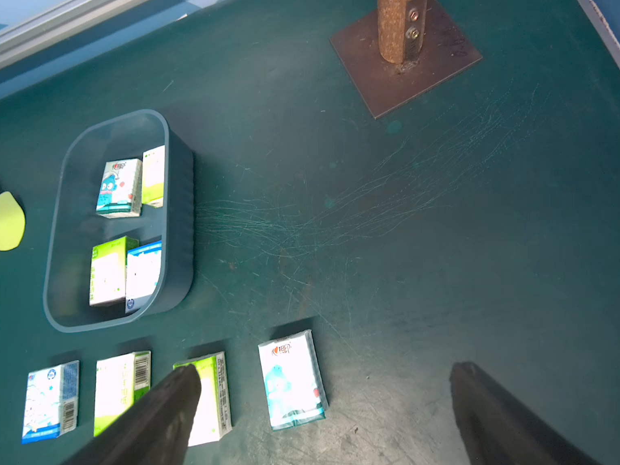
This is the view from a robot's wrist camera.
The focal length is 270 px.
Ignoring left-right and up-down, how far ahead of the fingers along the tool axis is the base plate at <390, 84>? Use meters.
0.337 meters
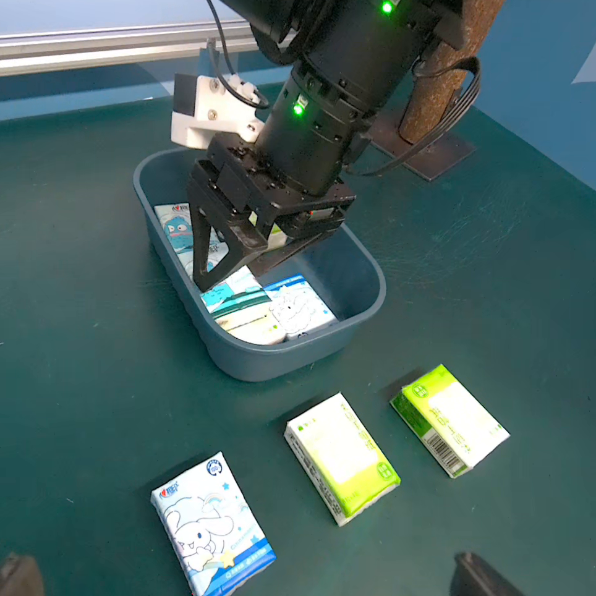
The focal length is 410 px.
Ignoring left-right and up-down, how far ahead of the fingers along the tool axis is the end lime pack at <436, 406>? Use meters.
0.198 meters
